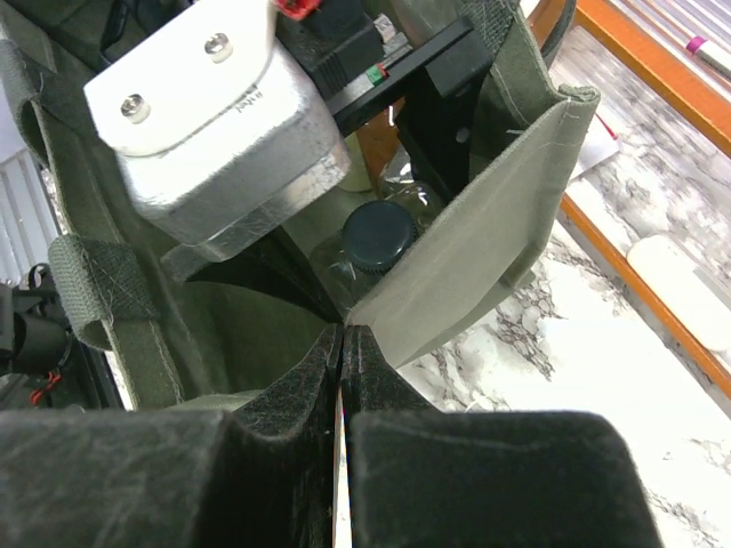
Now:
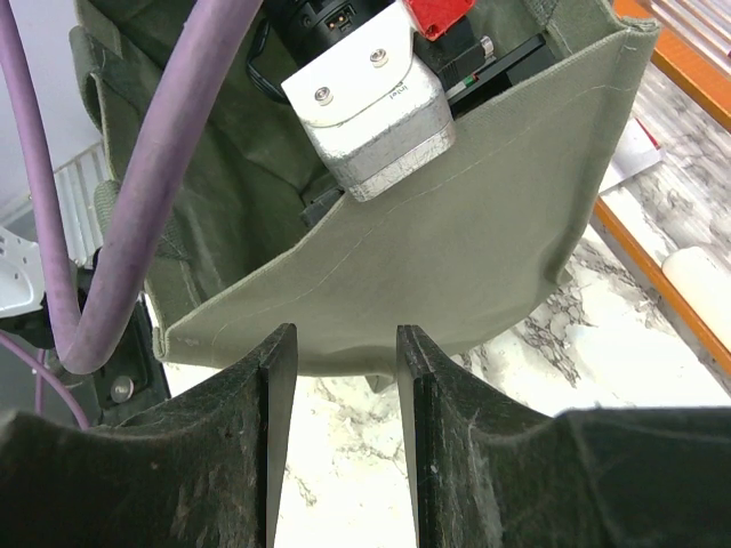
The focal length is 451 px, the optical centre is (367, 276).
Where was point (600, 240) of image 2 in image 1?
[565, 232]
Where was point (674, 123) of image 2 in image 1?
[628, 114]
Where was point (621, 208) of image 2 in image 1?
[583, 199]
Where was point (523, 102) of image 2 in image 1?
moved
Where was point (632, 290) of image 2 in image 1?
[598, 280]
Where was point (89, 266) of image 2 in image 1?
[25, 287]
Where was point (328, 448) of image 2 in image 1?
hidden
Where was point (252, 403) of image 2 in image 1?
on the gripper
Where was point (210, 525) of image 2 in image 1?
on the gripper
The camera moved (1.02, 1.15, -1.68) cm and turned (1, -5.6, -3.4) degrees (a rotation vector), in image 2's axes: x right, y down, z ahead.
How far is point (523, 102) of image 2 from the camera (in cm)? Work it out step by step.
Match in image 1: it moved, so can't triangulate
Depth ≈ 16.1 cm
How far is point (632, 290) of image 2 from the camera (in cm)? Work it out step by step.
Match in image 1: (598, 280)
Lens distortion: small
With the camera's turn undone = (598, 280) rotated by (-1, 5.6, 3.4) degrees = (656, 304)
Shift in x = 656 - 632 = 24 px
Pixels from centre = 656 - 367 = 289 px
Depth = (focal length × move right - pixels from centre × move ahead) / shift = (451 × 1.02 - 289 × (-1.68)) / 24 = (460.02 - (-485.52)) / 24 = 945.54 / 24 = 39.4 cm
